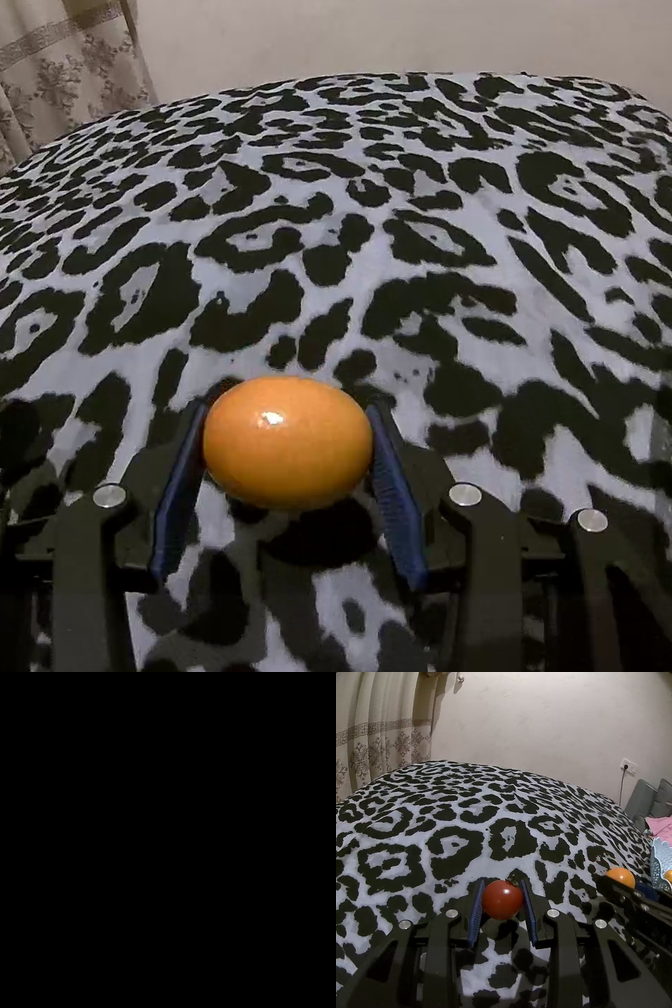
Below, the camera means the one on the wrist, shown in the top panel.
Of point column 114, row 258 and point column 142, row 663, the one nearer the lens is point column 142, row 663.
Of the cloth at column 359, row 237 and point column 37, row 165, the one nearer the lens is the cloth at column 359, row 237.
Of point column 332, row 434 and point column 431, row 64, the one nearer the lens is point column 332, row 434.
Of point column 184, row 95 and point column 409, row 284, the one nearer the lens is point column 409, row 284.
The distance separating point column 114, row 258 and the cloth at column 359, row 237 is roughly 14.6 centimetres.
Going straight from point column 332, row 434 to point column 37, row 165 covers 47.5 centimetres.
